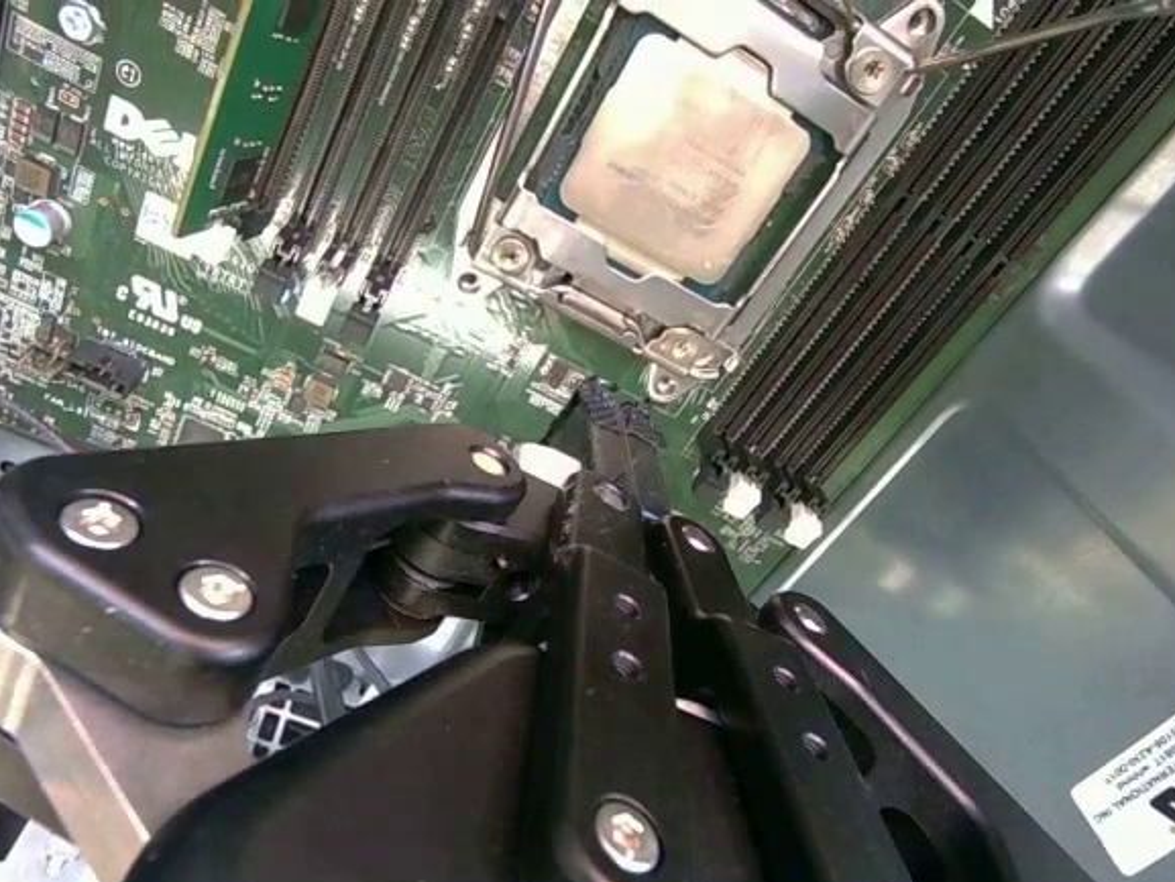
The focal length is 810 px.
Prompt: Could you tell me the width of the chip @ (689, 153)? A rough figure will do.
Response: About 0.04 m.

